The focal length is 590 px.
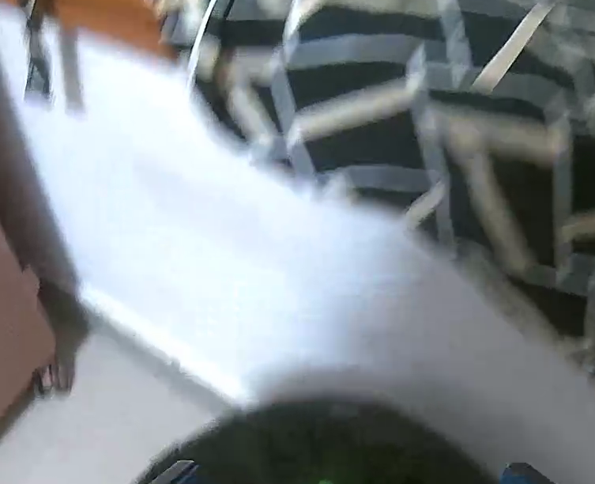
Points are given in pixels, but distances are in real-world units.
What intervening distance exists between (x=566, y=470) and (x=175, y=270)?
17.24 inches

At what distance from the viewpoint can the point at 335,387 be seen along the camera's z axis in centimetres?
59.3

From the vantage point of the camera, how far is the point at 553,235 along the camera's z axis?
26.8 cm

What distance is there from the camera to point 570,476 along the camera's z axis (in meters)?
0.459

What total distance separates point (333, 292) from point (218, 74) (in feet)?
0.783

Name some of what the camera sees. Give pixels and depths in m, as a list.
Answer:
- round black bin (328, 420): 0.439 m

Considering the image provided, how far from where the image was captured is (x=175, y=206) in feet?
1.780

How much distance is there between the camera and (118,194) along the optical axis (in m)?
0.590

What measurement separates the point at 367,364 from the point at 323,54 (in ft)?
1.075

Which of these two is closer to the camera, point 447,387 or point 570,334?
point 570,334

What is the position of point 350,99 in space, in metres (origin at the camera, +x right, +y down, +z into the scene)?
(0.025, -0.070, 0.285)

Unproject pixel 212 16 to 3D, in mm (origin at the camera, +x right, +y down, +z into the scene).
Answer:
(-44, -115, 283)

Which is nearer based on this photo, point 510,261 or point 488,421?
point 510,261

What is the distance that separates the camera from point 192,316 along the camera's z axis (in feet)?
2.223

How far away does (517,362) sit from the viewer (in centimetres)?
40.9

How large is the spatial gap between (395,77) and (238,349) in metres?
0.464

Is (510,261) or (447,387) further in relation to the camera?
(447,387)

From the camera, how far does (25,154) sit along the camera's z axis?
65.6 cm
